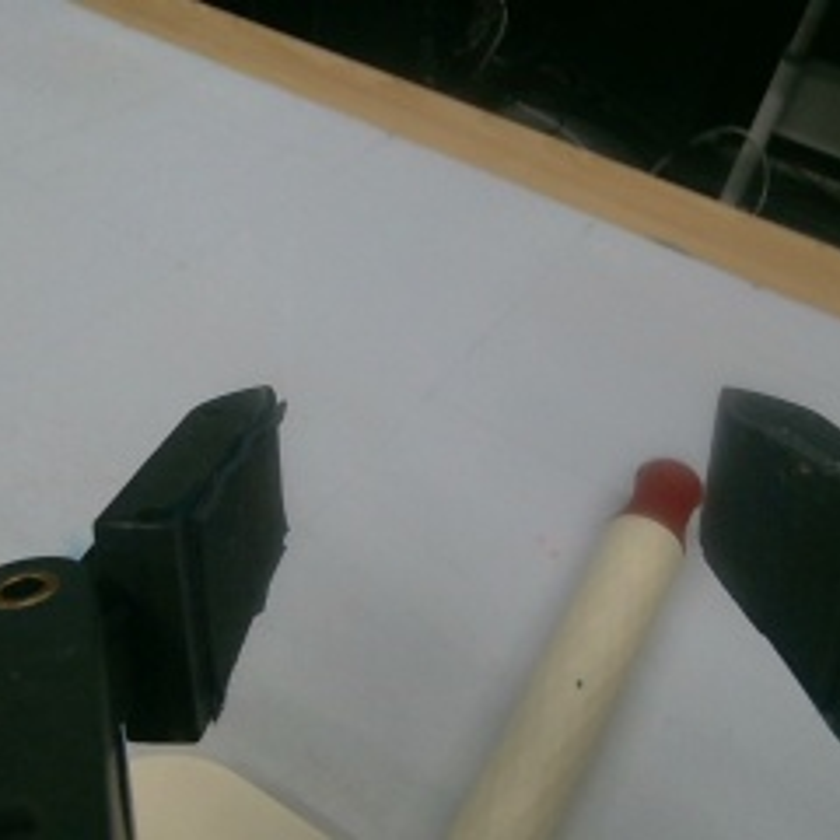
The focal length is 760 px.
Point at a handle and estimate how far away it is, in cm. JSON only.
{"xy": [579, 659], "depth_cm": 19.7}
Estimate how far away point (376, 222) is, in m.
0.34
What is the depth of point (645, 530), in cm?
22.3
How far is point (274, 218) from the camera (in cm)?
33.8
